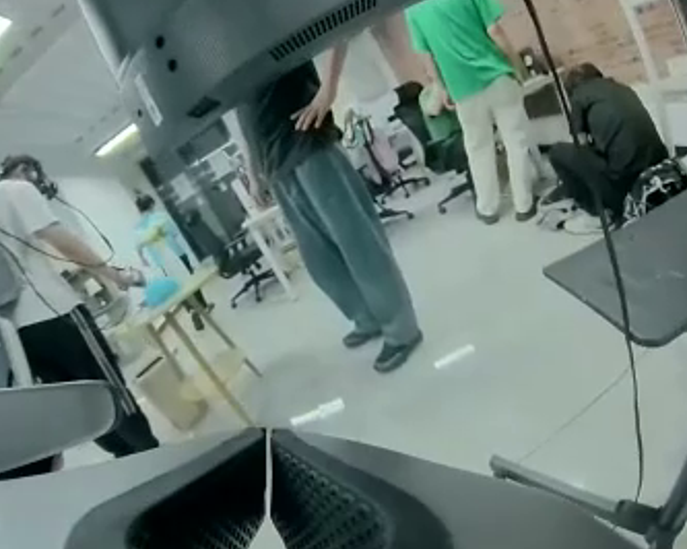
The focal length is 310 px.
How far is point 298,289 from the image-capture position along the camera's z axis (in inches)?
106.83

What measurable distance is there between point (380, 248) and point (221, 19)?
3.356ft

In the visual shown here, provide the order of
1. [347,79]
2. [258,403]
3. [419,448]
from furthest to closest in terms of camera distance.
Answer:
[347,79] → [258,403] → [419,448]

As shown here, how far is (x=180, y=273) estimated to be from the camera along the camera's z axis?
1.292 metres

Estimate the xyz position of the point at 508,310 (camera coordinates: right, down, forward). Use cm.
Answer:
(73.2, 15.5, 135.2)

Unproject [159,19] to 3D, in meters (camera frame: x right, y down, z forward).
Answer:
(-0.180, -0.276, 0.239)

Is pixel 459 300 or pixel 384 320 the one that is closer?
pixel 384 320

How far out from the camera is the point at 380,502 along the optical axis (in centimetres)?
6.7

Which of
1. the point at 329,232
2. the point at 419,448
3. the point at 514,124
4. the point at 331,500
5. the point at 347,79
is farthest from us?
the point at 347,79

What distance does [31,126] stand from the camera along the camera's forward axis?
200.5 centimetres

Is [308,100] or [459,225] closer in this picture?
[308,100]

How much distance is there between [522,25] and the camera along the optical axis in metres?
2.307

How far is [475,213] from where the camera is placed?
248.4cm

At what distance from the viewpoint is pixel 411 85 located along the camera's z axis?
2617 millimetres

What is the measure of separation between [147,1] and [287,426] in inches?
55.91

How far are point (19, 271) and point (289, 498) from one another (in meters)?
1.361

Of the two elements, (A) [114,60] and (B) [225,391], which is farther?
(B) [225,391]

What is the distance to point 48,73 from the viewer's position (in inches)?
61.64

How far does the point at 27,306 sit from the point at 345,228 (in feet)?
4.121

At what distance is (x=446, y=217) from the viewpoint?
2678 millimetres

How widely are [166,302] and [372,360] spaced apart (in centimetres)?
96.5

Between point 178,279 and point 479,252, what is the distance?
5.606 ft

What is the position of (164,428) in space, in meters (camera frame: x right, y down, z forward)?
(-1.042, 0.941, 1.556)
